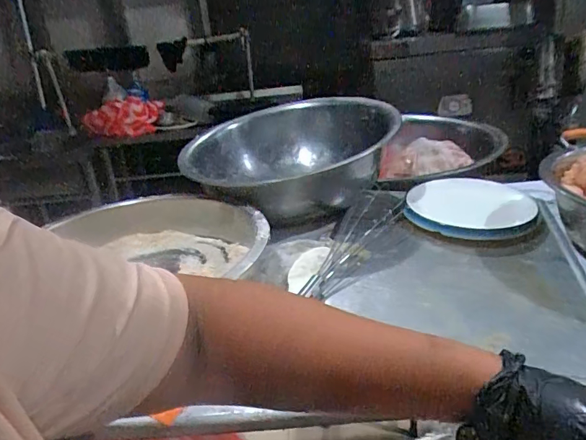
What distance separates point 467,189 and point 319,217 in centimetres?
27.3

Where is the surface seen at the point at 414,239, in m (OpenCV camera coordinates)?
(0.183, 0.029, 0.668)

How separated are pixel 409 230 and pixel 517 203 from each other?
183 millimetres

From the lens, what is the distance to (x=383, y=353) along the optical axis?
272 mm

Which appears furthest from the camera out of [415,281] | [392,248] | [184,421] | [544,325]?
[392,248]

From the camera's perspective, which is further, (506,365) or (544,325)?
(544,325)

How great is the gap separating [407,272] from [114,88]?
2.23m

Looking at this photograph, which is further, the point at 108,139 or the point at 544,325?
the point at 108,139

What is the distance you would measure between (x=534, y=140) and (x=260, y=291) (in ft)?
8.07

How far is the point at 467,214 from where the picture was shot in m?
0.77

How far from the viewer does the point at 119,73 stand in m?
2.33

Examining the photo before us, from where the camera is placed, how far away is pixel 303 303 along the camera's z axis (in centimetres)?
29.9

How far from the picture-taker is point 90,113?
7.497ft

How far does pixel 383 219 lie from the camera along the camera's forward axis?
2.330 ft

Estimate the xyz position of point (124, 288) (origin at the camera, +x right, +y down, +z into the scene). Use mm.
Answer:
(-94, 38, 246)

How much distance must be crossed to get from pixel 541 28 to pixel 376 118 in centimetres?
128.3

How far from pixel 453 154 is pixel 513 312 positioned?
2.090ft

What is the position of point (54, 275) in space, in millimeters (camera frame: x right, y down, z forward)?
(-115, 27, 215)

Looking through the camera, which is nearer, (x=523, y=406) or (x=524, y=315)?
(x=523, y=406)

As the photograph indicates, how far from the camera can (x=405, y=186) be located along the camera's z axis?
2.791 feet

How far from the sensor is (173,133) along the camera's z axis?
2092 millimetres

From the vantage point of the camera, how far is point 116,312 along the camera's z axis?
236 millimetres

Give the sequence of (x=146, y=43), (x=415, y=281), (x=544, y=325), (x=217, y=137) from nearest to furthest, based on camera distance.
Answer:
(x=544, y=325) → (x=415, y=281) → (x=217, y=137) → (x=146, y=43)
